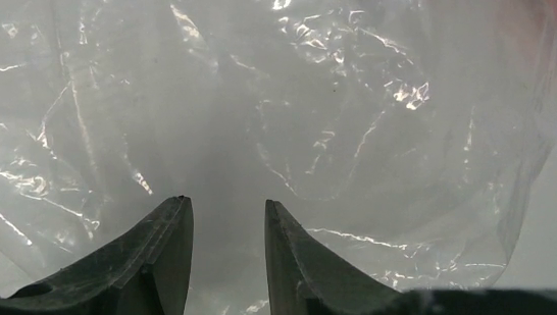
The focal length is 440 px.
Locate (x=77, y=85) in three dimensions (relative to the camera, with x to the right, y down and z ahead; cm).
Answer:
(-8.1, -2.9, 17.0)

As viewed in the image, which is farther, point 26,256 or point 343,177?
point 343,177

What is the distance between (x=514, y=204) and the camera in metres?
0.240

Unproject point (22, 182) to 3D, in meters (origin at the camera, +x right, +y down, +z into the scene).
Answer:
(-0.101, 0.010, 0.166)

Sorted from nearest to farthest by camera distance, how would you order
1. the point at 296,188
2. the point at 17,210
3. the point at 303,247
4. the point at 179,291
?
the point at 303,247 → the point at 179,291 → the point at 17,210 → the point at 296,188

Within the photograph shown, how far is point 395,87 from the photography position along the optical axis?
21.3 centimetres

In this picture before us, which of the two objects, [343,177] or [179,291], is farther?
[343,177]

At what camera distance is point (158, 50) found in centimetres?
17.9

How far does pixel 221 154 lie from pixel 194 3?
6.4 centimetres

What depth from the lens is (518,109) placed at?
236mm

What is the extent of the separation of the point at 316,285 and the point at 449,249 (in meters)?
0.174

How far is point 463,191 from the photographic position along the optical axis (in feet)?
0.753

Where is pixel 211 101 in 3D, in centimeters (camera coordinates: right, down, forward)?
(-2.9, -2.4, 18.7)

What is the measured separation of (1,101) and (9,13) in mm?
34

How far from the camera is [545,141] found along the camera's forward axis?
243 millimetres

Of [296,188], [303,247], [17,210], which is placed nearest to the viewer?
[303,247]

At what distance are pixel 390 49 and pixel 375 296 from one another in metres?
0.159

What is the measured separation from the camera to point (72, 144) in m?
0.171

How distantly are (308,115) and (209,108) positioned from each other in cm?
4.5

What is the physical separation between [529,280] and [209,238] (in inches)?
6.97

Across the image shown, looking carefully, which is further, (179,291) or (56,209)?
(56,209)

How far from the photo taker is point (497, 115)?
23.2 centimetres

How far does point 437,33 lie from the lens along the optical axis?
0.715 feet
